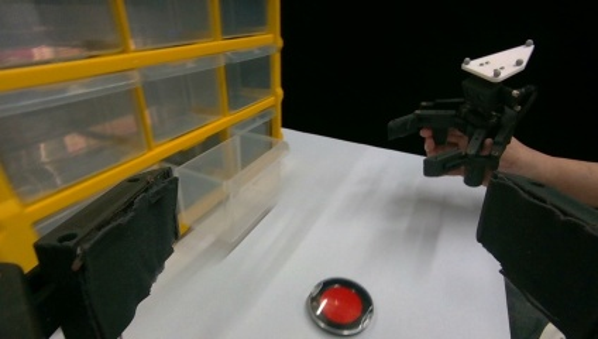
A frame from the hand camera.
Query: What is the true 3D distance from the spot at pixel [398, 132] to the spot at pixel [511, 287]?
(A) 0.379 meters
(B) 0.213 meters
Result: B
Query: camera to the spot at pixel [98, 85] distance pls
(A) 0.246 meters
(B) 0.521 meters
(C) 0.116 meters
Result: A
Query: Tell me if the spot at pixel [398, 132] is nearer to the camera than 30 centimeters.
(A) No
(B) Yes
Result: A
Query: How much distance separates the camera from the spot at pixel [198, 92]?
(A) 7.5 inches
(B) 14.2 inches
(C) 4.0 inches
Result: B
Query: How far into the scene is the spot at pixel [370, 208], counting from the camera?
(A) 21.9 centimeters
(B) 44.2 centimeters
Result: B
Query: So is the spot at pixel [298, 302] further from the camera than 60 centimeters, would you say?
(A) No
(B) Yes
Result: A
